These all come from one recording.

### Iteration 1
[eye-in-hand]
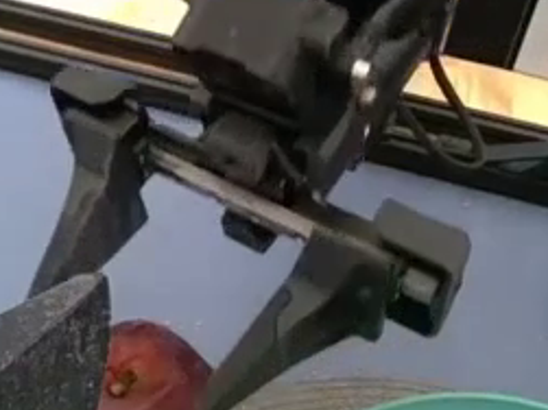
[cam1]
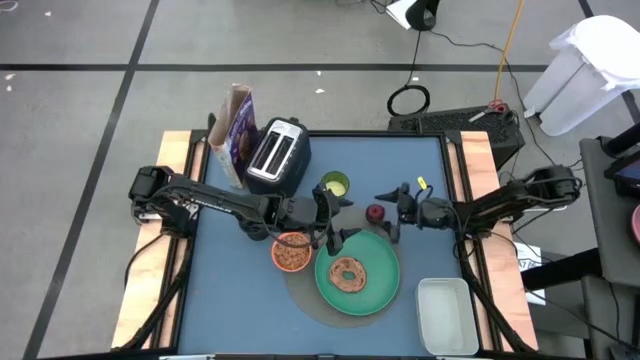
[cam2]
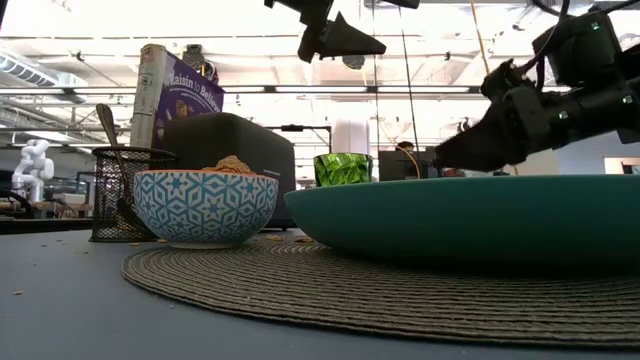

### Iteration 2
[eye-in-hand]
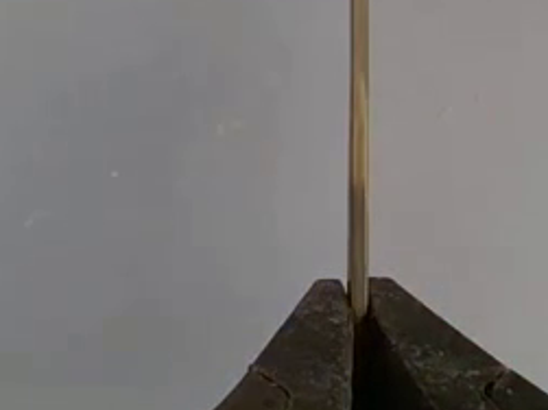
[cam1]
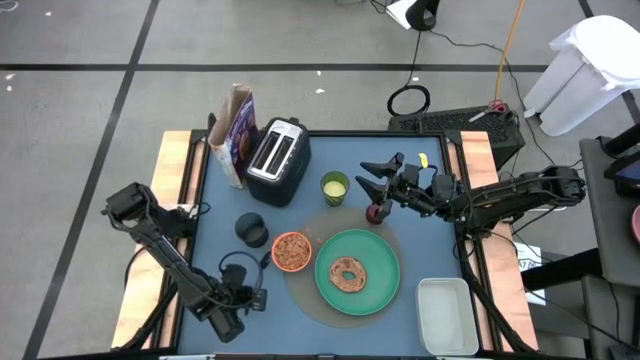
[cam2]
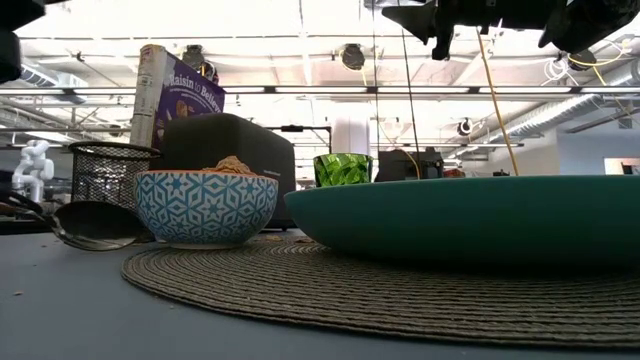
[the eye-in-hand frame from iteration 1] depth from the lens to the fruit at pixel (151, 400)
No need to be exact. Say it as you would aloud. Twenty-seven centimetres.
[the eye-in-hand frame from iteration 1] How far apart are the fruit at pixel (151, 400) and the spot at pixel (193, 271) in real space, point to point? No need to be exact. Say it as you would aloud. Fifteen centimetres.
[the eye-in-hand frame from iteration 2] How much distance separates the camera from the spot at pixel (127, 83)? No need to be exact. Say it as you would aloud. Eleven centimetres.
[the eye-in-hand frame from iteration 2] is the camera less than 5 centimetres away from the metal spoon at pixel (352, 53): Nope.
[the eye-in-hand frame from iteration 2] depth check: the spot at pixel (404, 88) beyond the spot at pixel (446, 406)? Yep.
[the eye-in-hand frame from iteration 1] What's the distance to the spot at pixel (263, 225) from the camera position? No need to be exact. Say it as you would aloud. Twenty-eight centimetres.
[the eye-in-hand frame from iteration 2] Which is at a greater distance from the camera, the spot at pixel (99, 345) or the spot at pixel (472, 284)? The spot at pixel (472, 284).
